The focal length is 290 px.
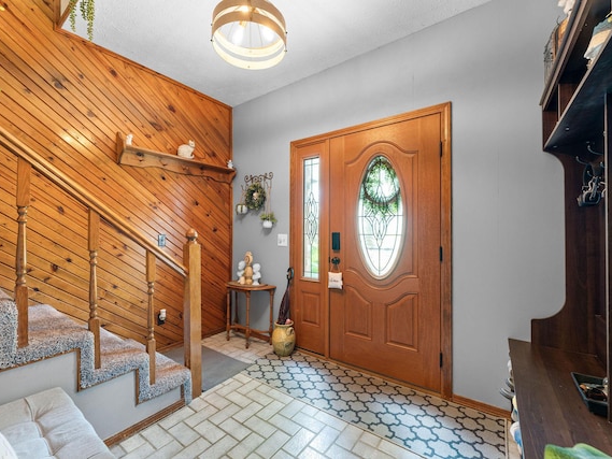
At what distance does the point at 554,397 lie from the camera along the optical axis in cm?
121

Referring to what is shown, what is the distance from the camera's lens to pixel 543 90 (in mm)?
1857

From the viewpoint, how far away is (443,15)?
2295 mm

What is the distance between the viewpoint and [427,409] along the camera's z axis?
217 centimetres

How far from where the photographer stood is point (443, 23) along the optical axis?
2349 millimetres

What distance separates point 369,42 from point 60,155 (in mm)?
2858

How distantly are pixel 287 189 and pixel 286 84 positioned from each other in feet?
3.94

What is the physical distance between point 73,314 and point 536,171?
3760mm

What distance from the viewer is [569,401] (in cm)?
118

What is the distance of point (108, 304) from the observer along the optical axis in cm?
264

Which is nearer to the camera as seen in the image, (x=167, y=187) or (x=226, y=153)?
(x=167, y=187)

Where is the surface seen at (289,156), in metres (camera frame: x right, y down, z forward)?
(-0.19, -0.82, 3.24)

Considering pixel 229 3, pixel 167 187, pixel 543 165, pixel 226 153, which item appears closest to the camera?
pixel 229 3

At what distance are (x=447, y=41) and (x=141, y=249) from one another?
332 centimetres

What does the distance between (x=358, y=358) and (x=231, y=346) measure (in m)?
1.42

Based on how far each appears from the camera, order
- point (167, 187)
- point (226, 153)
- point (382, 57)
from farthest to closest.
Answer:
point (226, 153)
point (167, 187)
point (382, 57)

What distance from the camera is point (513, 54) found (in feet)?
6.84

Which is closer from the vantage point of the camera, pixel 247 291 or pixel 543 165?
pixel 543 165

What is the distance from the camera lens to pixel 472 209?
223cm

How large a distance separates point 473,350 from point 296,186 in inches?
85.7

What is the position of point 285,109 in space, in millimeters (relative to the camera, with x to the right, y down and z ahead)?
(-243, -1385, 3307)

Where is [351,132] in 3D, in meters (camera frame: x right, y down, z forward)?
(0.43, -0.93, 2.79)

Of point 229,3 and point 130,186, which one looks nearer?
point 229,3
